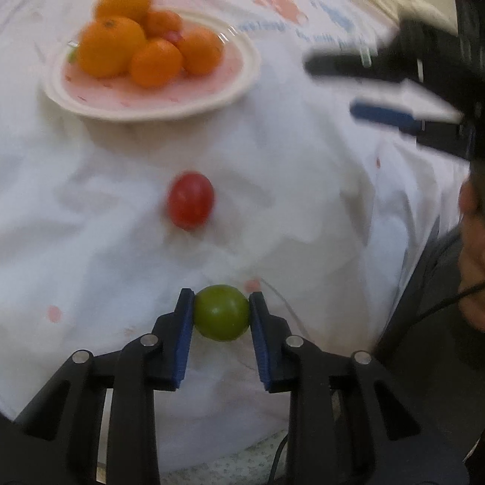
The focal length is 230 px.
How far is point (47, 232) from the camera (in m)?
0.121
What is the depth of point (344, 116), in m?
0.203
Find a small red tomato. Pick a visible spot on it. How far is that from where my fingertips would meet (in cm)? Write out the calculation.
Where the fingertips would meet: at (220, 299), depth ≈ 13.1 cm
Small red tomato: at (190, 199), depth ≈ 13.8 cm
Ahead = object depth − fingertip depth = 13.8 − 13.1 = 0.7 cm
Right of the fingertips ≈ -1.8 cm
Down from the fingertips ≈ -5.9 cm
Total distance = √(ahead² + right² + down²) = √(0.7² + (-1.8)² + (-5.9)²) = 6.2 cm
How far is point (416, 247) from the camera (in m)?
0.201
